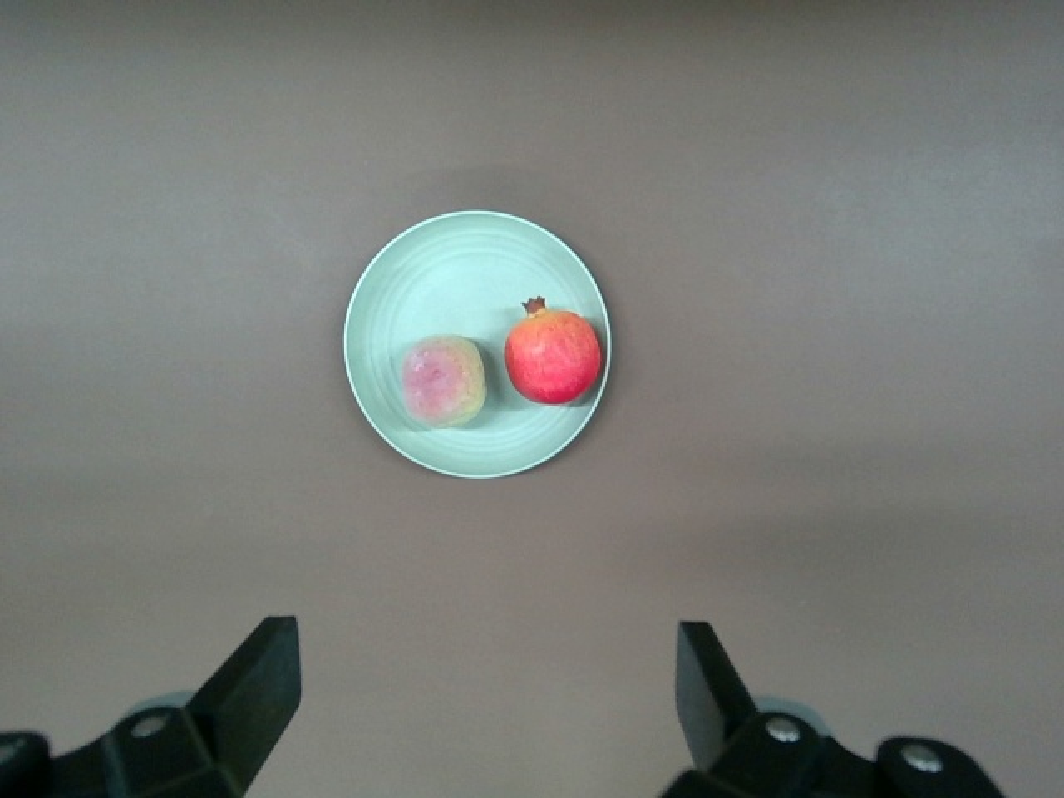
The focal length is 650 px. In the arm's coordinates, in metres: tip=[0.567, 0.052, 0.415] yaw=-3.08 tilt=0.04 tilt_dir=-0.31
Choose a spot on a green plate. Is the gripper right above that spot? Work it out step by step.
Green plate: at (456, 275)
Where the gripper would land: (536, 423)
Gap right in the picture: about -0.068 m
Gap up in the picture: about 0.129 m
Picture right, in the arm's axes = (cos(yaw), sin(yaw)) = (cos(-3.08), sin(-3.08)) = (-0.998, -0.062)
Picture up, in the arm's axes = (-sin(yaw), cos(yaw)) = (0.062, -0.998)
Move = gap right * picture right + gap up * picture up = -0.068 * (-0.998, -0.062) + 0.129 * (0.062, -0.998) = (0.076, -0.125) m
Goal = tip + move = (0.567, 0.052) + (0.076, -0.125) = (0.643, -0.073) m
Distance to move = sqrt(0.076^2 + (-0.125)^2) = 0.146 m
Lined up (within 0.02 m)? 0.146 >= 0.02, so no
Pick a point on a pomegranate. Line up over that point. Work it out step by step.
Pomegranate: at (552, 353)
Where the gripper would land: (536, 423)
Gap right in the picture: about 0.015 m
Gap up in the picture: about 0.062 m
Picture right, in the arm's axes = (cos(yaw), sin(yaw)) = (cos(-3.08), sin(-3.08)) = (-0.998, -0.062)
Picture up, in the arm's axes = (-sin(yaw), cos(yaw)) = (0.062, -0.998)
Move = gap right * picture right + gap up * picture up = 0.015 * (-0.998, -0.062) + 0.062 * (0.062, -0.998) = (-0.011, -0.063) m
Goal = tip + move = (0.567, 0.052) + (-0.011, -0.063) = (0.556, -0.011) m
Distance to move = sqrt((-0.011)^2 + (-0.063)^2) = 0.064 m
Lined up already (within 0.02 m)? 0.064 >= 0.02, so no
